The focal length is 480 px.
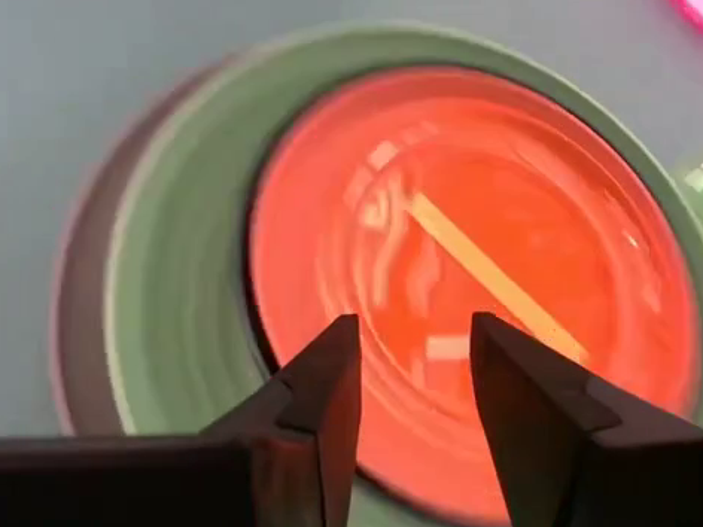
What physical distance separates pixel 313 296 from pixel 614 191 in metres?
0.151

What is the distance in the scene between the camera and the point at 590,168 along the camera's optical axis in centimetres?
22.2

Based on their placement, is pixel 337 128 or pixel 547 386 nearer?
pixel 547 386

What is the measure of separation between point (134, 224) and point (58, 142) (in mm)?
74

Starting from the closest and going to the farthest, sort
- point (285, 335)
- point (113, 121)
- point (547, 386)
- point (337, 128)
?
point (547, 386) < point (285, 335) < point (337, 128) < point (113, 121)

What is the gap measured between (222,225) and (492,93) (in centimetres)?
13.1

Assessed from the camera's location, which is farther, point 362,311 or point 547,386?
point 362,311

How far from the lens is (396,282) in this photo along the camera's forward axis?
0.183 meters

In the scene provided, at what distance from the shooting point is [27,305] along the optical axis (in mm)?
175

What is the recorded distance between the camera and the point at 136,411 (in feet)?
0.461

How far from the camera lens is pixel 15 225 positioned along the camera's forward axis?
7.26 inches

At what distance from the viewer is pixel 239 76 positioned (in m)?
0.184

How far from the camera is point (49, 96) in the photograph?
0.677ft

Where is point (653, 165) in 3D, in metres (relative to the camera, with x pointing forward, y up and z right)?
(0.225, 0.046, 0.143)

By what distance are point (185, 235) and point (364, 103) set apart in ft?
0.279

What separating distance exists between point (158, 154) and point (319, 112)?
5.9 cm

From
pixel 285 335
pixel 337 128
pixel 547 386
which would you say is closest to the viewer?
pixel 547 386

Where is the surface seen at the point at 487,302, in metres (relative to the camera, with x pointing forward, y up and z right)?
(0.194, -0.016, 0.055)

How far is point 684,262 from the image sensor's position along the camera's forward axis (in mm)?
205

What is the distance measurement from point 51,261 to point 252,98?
97mm

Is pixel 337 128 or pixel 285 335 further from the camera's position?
pixel 337 128

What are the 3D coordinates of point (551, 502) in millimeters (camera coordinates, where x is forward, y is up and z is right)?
(67, -34, 28)

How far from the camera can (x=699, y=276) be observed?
20.9 cm
